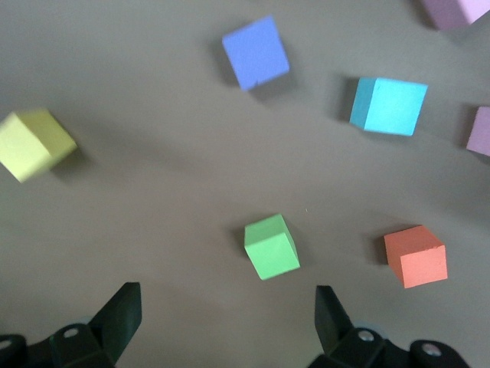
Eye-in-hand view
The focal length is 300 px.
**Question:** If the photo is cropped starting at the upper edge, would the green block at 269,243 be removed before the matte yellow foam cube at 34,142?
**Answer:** No

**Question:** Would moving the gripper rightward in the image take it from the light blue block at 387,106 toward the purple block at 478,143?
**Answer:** Yes

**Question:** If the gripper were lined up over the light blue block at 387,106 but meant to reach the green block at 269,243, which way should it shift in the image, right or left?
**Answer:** Left

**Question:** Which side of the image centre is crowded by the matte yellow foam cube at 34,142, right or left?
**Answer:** Left

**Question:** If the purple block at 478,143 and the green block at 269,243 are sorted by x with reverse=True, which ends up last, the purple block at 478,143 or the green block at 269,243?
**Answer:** The green block

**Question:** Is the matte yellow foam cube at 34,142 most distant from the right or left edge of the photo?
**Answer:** Right

